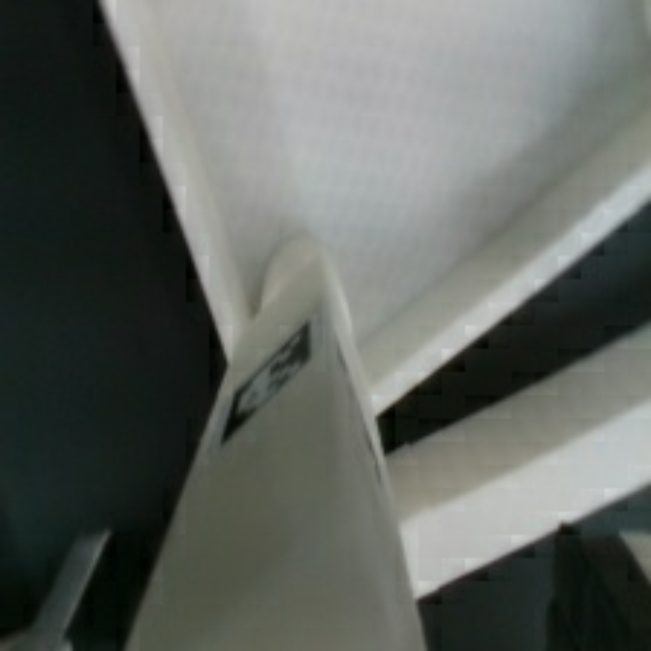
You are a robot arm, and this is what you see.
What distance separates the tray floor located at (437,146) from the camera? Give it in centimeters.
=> 18 cm.
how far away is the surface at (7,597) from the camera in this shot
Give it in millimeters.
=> 197 mm.
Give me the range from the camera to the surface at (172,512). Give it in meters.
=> 0.20 m.
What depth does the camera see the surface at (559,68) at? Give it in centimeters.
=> 18 cm.
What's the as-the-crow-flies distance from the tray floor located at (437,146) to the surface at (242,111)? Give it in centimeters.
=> 8 cm.
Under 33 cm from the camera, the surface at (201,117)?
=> Yes.
